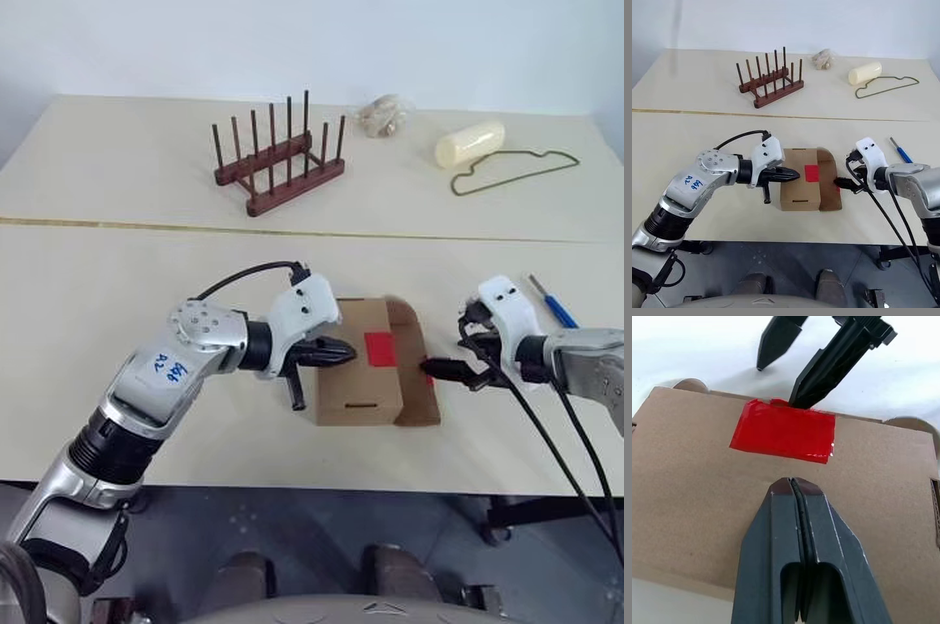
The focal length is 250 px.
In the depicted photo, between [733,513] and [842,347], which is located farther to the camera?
[842,347]

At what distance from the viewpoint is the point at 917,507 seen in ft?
0.353

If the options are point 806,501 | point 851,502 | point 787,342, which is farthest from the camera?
point 787,342

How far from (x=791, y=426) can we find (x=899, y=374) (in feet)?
0.543

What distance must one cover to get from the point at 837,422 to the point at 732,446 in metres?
0.057

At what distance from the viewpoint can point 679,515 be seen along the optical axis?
9.9 centimetres

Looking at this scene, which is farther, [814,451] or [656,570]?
[814,451]

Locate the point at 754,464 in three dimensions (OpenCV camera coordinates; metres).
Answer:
(-0.015, -0.003, 0.116)

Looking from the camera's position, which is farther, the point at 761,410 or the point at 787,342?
the point at 787,342

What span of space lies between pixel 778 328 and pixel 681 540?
0.170 m

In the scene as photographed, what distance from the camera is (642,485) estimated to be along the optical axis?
10.5 cm

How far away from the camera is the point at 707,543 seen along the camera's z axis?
92mm

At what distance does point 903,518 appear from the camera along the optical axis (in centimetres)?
10.5

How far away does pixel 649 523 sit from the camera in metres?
0.095

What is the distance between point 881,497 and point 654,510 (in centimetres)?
9.5

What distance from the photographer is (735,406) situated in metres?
0.137

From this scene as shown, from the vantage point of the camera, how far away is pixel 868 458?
121 mm

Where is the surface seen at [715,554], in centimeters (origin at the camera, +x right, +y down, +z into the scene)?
(-2.5, 3.0, 9.0)

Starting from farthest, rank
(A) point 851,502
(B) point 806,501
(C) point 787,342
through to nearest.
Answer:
(C) point 787,342
(A) point 851,502
(B) point 806,501

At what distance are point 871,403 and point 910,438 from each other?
9.3cm

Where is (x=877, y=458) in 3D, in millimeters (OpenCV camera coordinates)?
(43, -5, 121)

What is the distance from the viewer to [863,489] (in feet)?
0.365
